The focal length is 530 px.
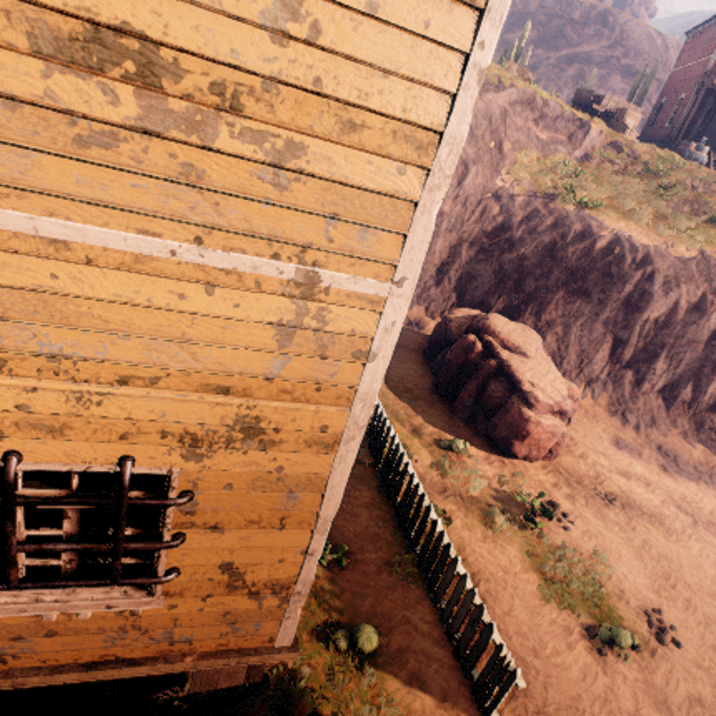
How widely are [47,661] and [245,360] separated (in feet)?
11.3

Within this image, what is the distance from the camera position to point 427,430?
38.7ft

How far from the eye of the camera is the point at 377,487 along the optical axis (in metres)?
9.61

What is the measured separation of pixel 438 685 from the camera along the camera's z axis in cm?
659

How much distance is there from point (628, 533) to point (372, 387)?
8.95 m

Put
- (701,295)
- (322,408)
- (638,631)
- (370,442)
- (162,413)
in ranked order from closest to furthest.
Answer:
1. (162,413)
2. (322,408)
3. (638,631)
4. (370,442)
5. (701,295)

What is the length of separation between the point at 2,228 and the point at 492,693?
267 inches

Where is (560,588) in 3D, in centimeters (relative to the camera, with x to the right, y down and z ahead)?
(329, 375, 841)

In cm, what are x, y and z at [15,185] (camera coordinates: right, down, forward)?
(-176, -89, 286)

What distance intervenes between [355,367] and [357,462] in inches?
253

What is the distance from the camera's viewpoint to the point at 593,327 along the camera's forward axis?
52.8 feet

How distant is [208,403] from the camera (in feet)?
12.4

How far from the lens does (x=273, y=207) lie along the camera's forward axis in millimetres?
3240

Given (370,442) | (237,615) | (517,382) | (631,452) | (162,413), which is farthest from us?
(631,452)

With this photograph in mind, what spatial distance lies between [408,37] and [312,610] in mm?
6624

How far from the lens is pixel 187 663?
5.07 m

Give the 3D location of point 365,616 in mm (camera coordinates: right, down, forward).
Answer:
(115, 3548, 7191)

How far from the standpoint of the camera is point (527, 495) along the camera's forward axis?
34.8 feet

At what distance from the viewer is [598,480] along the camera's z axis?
1194 cm

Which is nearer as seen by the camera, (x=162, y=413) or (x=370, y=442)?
(x=162, y=413)

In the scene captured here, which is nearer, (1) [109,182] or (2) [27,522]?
(1) [109,182]

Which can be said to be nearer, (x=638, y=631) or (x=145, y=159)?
(x=145, y=159)

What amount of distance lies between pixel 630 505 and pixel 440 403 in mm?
4758
